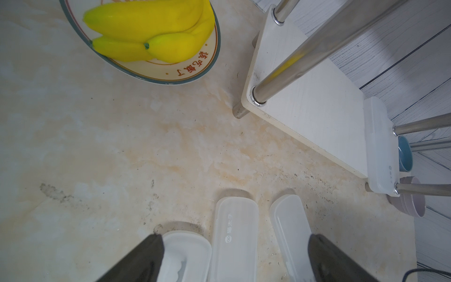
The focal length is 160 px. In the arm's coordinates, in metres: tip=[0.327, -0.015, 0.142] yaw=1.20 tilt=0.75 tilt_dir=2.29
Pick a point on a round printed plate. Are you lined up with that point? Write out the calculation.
Round printed plate: at (154, 71)
Spot straight below the gripper: (192, 206)
Error right in the picture ≈ -0.059 m
Error up in the picture ≈ 0.172 m
Picture right, in the arm's axes = (cos(yaw), sin(yaw)) = (cos(1.20), sin(1.20)) = (0.362, 0.932)
Picture up, in the arm's axes = (-sin(yaw), cos(yaw)) = (-0.932, 0.362)
Move = error right × picture right + error up × picture up = -0.059 × (0.362, 0.932) + 0.172 × (-0.932, 0.362) = (-0.182, 0.007) m
New position = tip + move = (0.327, -0.015) + (-0.182, 0.007) = (0.145, -0.008) m
Length of the move = √((-0.182)² + 0.007²) = 0.182 m
Lined up (within 0.02 m)? 0.182 ≥ 0.02, so no
